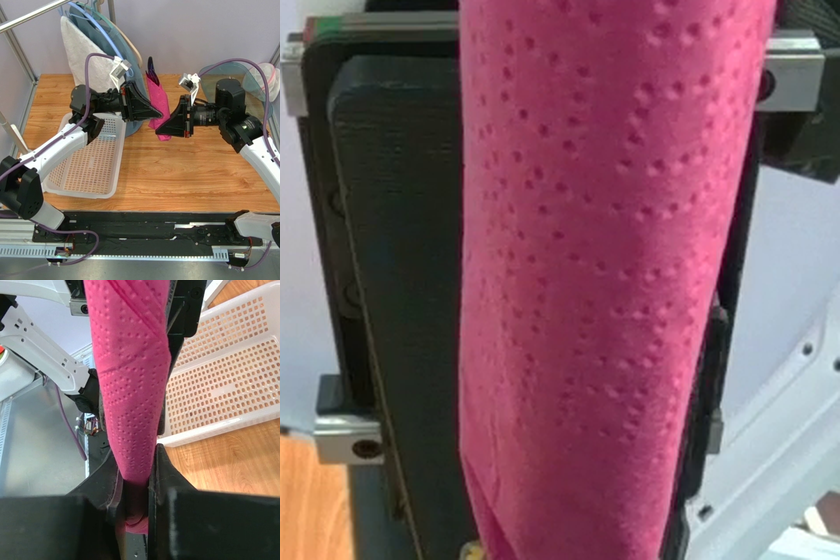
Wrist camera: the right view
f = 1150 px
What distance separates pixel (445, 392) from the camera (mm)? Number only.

168

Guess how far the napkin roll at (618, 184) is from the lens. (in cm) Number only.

8.1

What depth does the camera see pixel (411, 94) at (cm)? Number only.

15.4

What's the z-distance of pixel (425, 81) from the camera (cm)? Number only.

15.5

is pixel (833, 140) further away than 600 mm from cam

no

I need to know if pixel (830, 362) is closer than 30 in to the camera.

yes

